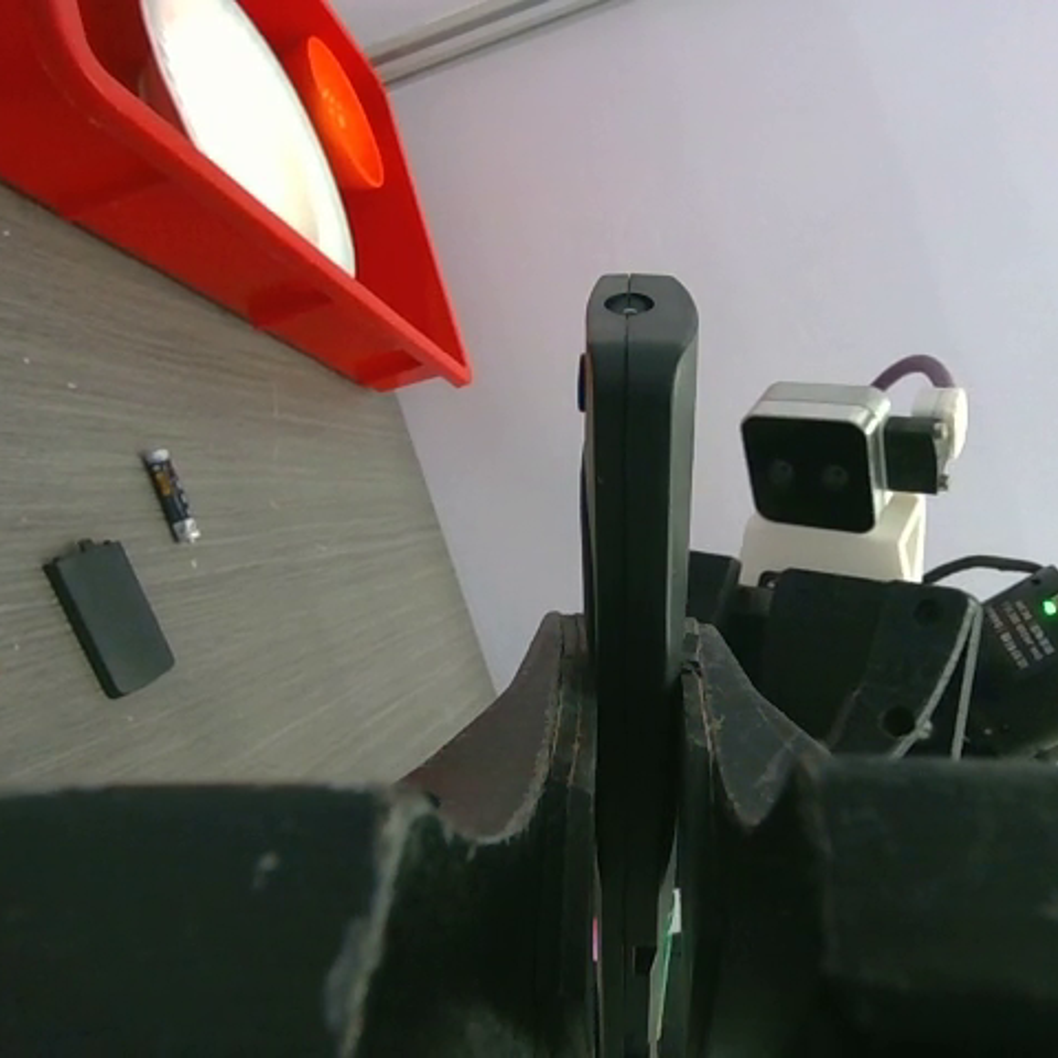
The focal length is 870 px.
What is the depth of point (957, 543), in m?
0.786
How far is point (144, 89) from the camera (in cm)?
43.5
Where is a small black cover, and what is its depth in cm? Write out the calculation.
Location: (98, 589)
Edges: (77, 547), (146, 685)
Size in the image = sqrt((146 - 77)^2 + (685 - 547)^2) = 154 px
Real size ≈ 5.8 cm
Depth = focal length * real size / size in the image = 870 * 5.8 / 154 = 32.8 cm
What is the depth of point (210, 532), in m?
0.417
